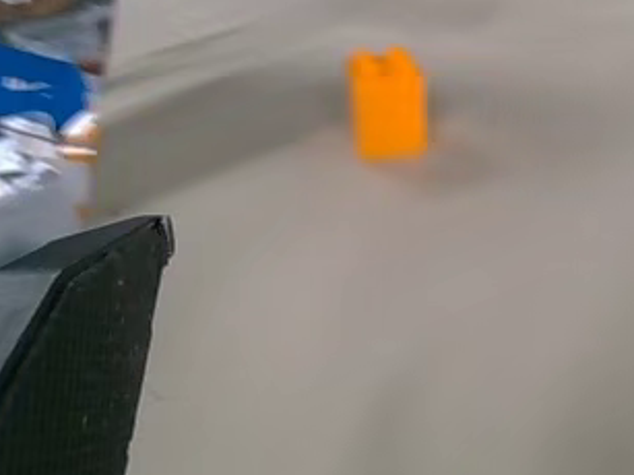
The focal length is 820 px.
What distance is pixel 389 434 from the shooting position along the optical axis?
22.5cm

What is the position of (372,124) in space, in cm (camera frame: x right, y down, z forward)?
(2.4, -5.0, 35.6)

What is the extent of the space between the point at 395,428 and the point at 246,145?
0.643 ft

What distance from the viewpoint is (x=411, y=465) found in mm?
216

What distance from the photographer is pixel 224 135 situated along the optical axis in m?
0.399

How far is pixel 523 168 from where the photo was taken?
344 mm

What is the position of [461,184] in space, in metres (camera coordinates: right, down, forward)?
(0.060, -0.022, 0.338)

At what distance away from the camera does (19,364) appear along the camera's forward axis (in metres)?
0.069

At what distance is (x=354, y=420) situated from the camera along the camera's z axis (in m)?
0.232

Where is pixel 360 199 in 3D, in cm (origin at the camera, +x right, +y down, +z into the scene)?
(1.8, -1.6, 33.8)

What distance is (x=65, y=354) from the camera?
0.076 meters

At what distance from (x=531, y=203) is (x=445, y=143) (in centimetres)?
6.4

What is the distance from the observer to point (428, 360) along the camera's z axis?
248mm

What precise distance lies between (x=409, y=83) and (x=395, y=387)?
0.507 ft

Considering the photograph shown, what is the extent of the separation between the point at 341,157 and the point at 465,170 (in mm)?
57

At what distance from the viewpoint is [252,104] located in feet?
1.391
